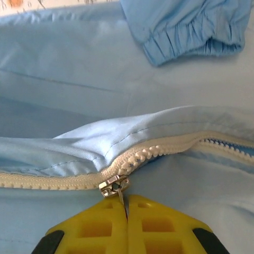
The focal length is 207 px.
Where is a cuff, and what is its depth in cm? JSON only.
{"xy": [193, 32], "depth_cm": 19.8}
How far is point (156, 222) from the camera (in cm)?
7.1
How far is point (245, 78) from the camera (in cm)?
20.4
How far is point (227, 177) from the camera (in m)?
0.165
